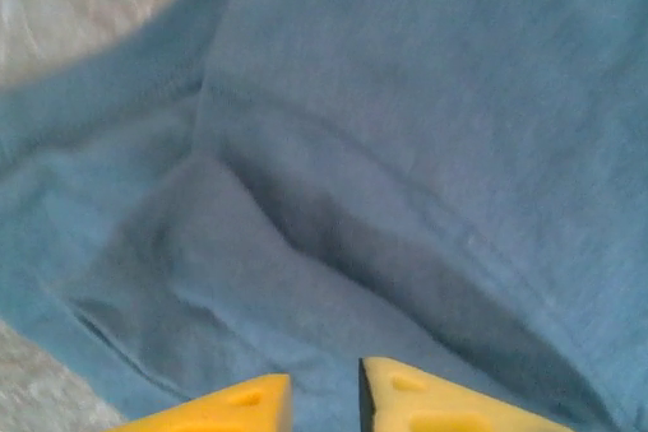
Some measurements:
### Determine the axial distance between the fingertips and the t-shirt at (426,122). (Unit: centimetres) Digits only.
8.1

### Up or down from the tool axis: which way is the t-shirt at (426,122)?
up

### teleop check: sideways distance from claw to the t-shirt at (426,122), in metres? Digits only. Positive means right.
0.031

